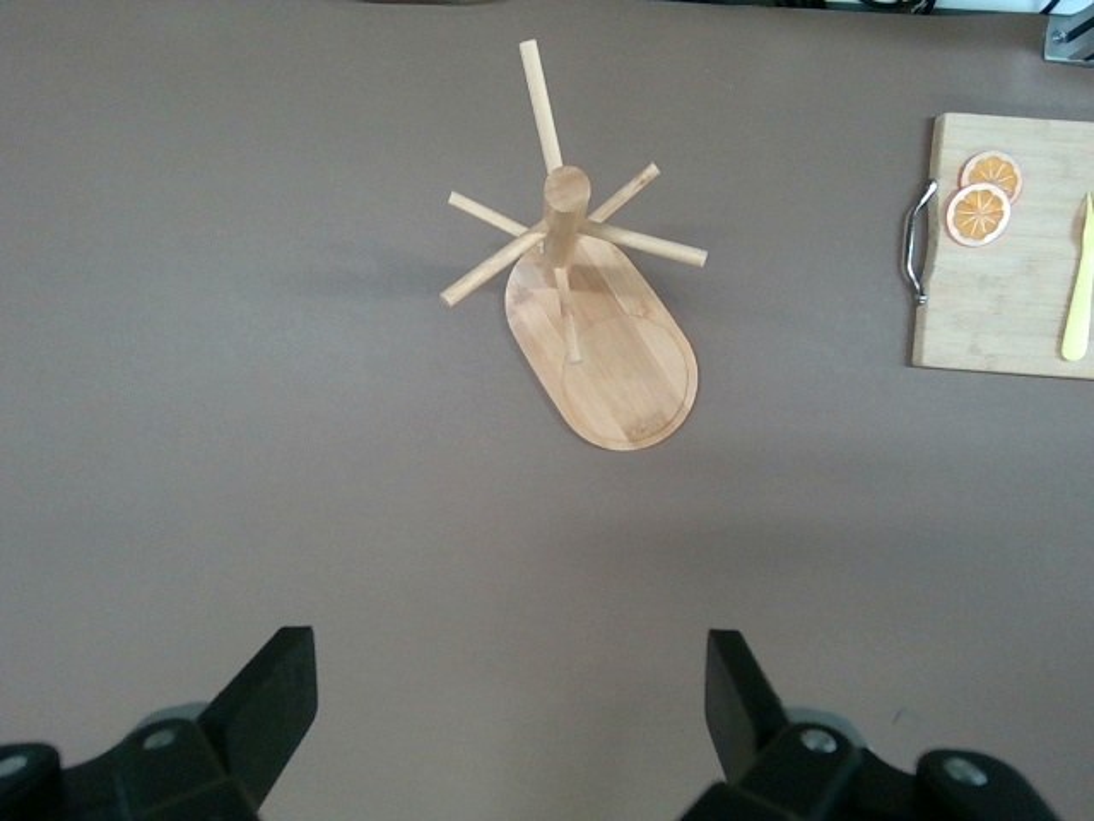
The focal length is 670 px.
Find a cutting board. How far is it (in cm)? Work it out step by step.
Position in the image: (994, 315)
Edge pixels: (1002, 371), (1021, 118)
Size in the image = sqrt((1021 - 1002)**2 + (371 - 118)**2) = 254 px
Actual size ~ 23.7 cm
Distance = focal length * actual size / size in the image = 670 * 23.7 / 254 = 62.5 cm
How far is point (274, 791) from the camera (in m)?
0.655
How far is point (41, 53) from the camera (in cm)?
60.9
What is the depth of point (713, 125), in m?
0.628
